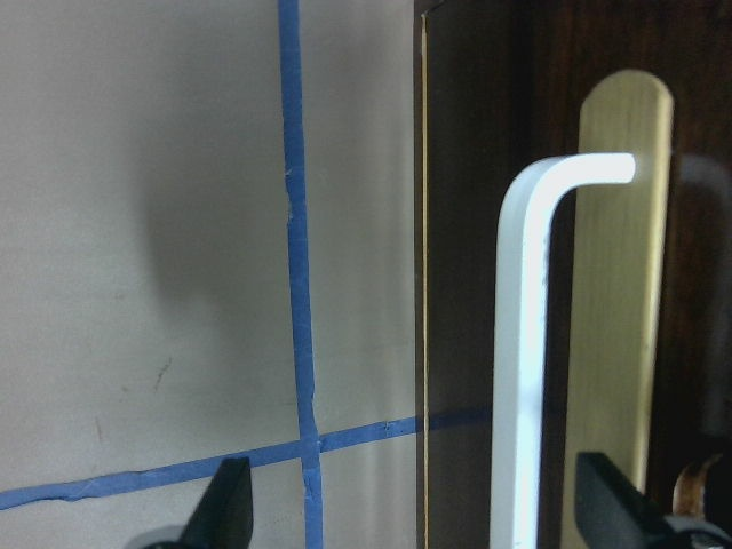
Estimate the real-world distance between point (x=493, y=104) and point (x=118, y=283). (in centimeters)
18.4
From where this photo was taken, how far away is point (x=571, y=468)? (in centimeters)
15.9
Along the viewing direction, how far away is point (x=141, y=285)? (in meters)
0.251
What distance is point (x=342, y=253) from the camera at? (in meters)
0.280
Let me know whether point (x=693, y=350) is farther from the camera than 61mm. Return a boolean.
true
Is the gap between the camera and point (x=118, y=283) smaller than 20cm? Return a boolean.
false
